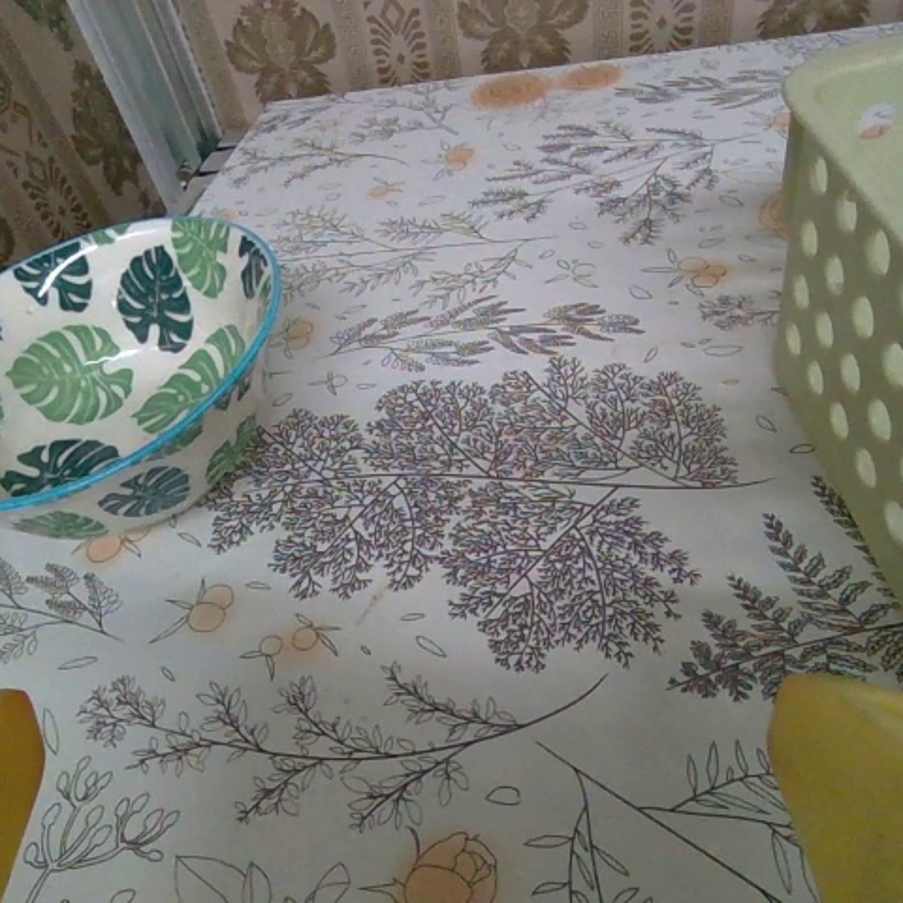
Prompt: Which way is the pale yellow basket at 890,320 from the hand, and how far along each of the hand's axes?
Response: 0.090 metres right, 0.035 metres up and 0.062 metres forward from the fingertips.

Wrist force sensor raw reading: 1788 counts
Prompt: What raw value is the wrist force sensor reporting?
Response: The wrist force sensor is reporting 1788 counts.

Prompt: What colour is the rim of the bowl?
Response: The rim of the bowl is blue.

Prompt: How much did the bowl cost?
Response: The photo can't show what the bowl cost, so I can't tell.

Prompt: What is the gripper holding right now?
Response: The gripper isn't holding anything.

